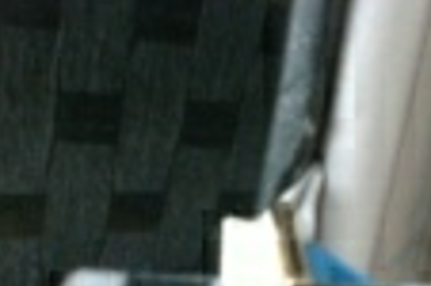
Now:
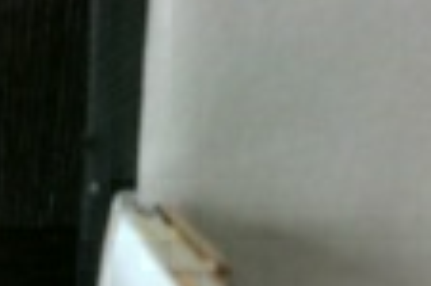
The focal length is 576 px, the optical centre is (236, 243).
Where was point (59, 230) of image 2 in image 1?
out of view
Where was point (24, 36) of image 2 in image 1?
out of view
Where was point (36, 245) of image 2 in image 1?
out of view
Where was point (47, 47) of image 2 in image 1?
out of view
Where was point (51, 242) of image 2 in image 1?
out of view
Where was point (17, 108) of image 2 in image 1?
out of view
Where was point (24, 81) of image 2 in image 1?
out of view
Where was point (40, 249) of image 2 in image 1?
out of view
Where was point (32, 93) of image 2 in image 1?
out of view
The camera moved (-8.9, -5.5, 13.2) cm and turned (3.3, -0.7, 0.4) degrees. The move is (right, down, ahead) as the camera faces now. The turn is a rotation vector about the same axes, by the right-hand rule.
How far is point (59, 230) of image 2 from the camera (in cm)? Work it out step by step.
Same point in image 1: out of view, so can't triangulate
Estimated depth ≈ 15.4 cm
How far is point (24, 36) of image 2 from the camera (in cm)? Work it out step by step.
Same point in image 1: out of view, so can't triangulate
Estimated depth ≈ 13.0 cm
